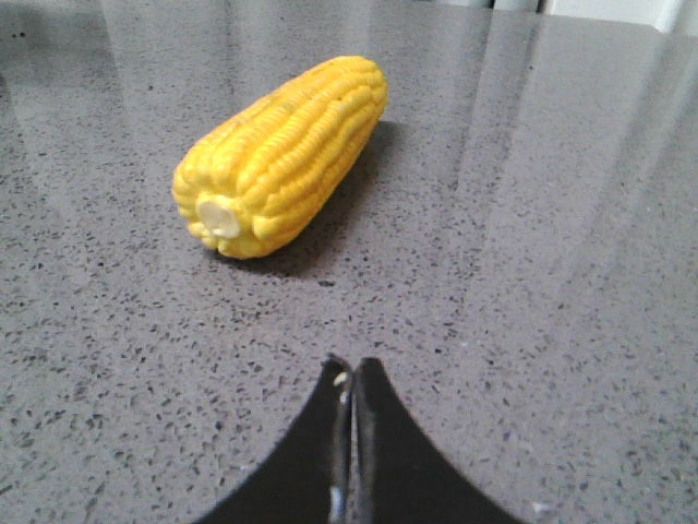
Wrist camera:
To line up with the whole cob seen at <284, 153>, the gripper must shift left.
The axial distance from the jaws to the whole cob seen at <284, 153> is 10 cm.
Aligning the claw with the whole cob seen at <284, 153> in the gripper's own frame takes 2 cm left and 4 cm up.
